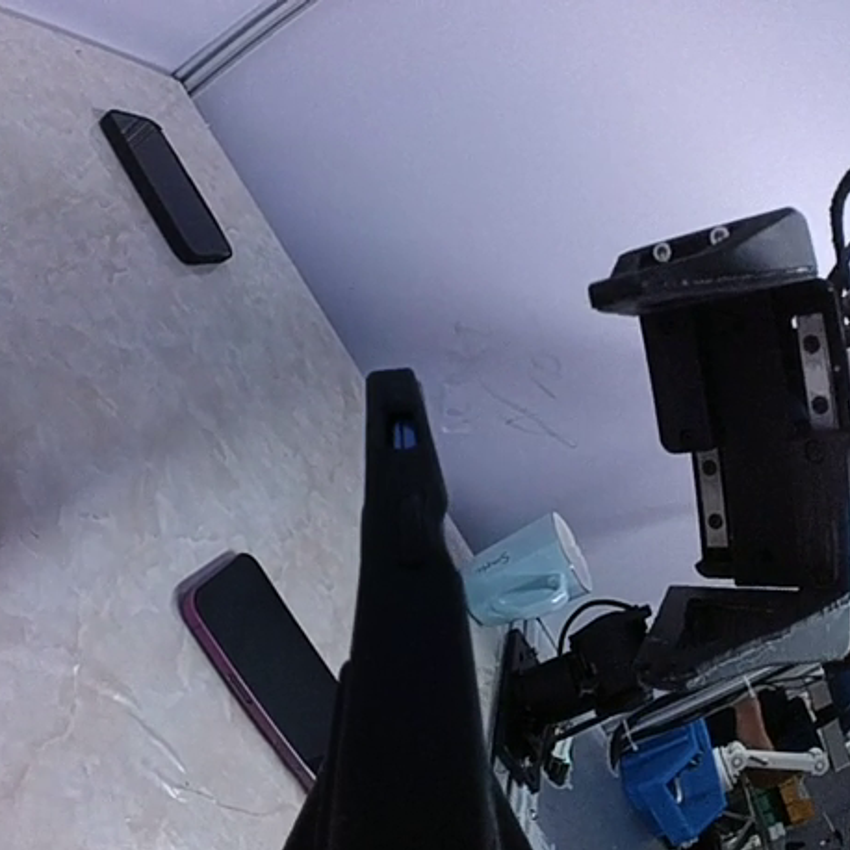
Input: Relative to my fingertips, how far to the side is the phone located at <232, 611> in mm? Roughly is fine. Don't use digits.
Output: Eighty millimetres to the left.
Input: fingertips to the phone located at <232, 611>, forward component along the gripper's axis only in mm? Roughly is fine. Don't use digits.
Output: One hundred eighty-three millimetres.
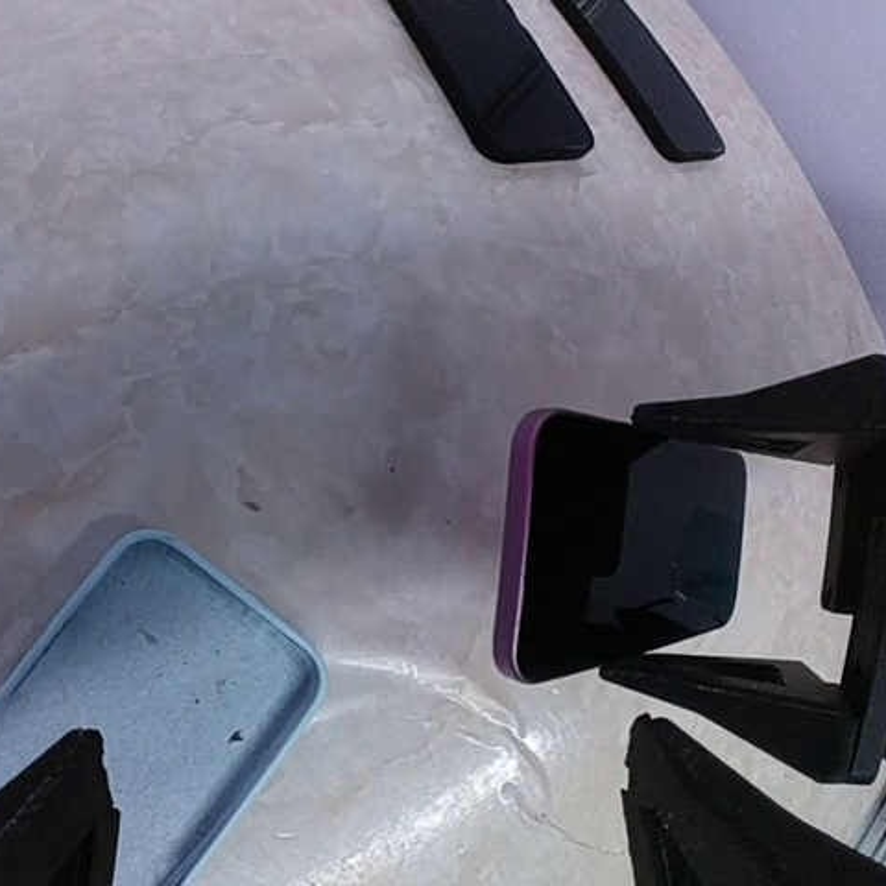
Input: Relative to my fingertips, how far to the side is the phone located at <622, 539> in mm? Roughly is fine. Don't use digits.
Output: Seventy-three millimetres to the right.
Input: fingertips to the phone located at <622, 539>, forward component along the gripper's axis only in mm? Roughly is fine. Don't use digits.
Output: Eighty millimetres.
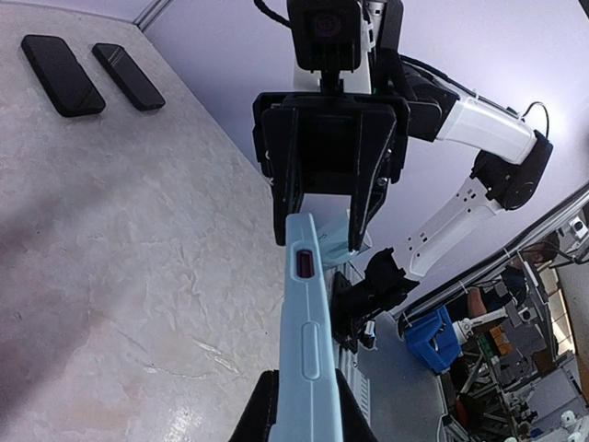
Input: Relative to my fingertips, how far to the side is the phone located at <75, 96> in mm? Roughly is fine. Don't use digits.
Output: Two hundred sixty-one millimetres to the left.
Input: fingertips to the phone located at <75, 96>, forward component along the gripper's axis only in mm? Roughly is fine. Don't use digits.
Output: Two hundred seventy-seven millimetres.
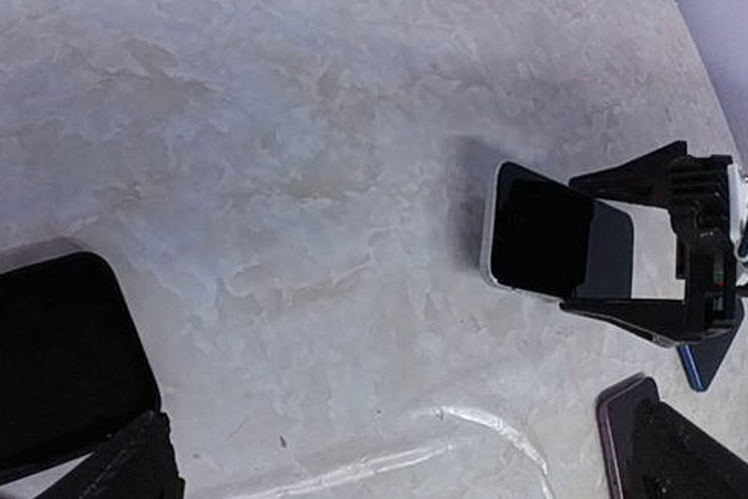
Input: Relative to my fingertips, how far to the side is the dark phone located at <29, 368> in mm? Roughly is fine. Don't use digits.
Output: One hundred forty-three millimetres to the left.
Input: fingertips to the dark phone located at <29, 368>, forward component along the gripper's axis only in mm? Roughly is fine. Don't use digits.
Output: Fifty-six millimetres.
